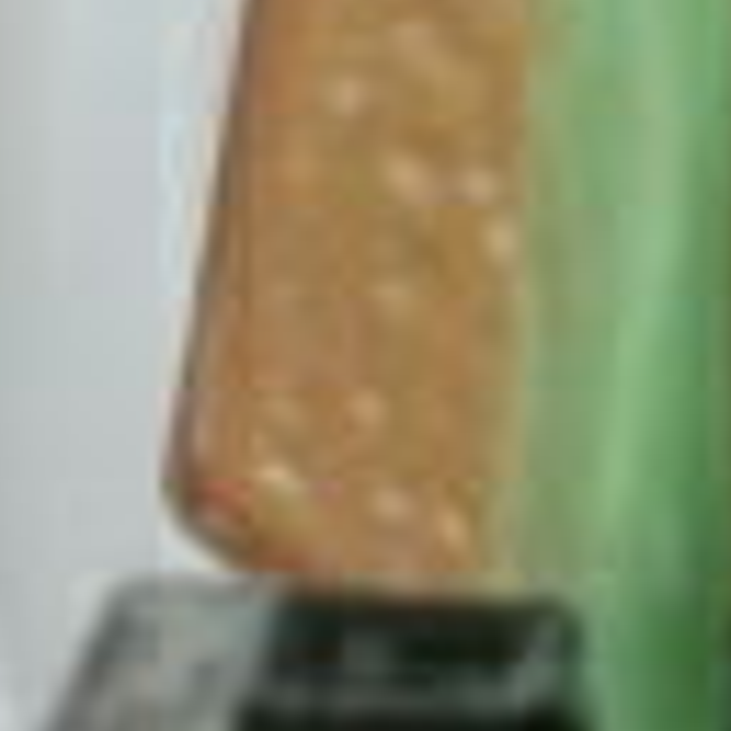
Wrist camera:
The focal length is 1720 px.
[request] Depth-wise, which is further back, the point at (371, 268) or the point at (5, 439)?
[reply] point at (5, 439)
[request] Give me the range from the camera to the point at (85, 611). In centimetres, please. Leave out the unit.
[reply] 15.8
[request] The point at (17, 17) is how far from the camera? In centimetres, please. Leave out the unit.
[reply] 14.8
